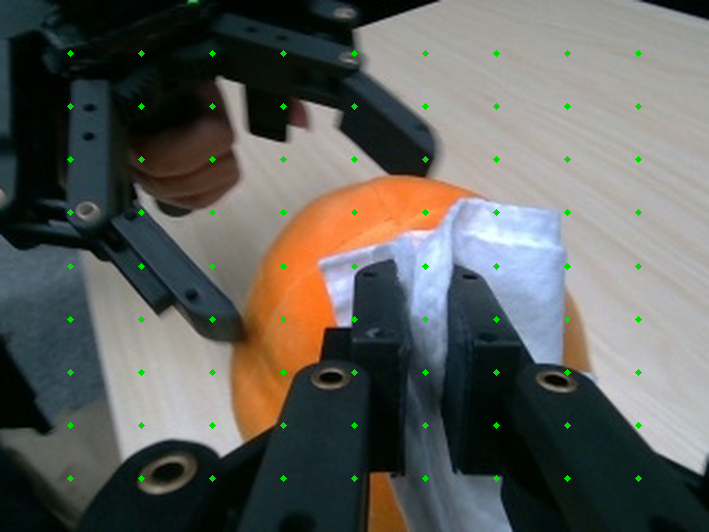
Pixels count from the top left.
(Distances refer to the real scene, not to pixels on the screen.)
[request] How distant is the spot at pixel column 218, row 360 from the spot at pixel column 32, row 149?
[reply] approx 149 mm
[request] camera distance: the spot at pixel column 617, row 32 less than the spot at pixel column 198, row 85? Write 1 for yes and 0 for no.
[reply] 0
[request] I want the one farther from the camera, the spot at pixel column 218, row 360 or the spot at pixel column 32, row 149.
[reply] The spot at pixel column 218, row 360 is farther.
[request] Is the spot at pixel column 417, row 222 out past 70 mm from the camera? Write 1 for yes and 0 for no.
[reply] 1
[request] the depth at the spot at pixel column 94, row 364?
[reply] It's about 1118 mm away.
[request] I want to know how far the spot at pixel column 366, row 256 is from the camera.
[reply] The depth is 111 mm.
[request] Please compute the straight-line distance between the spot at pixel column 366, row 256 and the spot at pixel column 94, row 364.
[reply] Somewhere around 1194 mm.
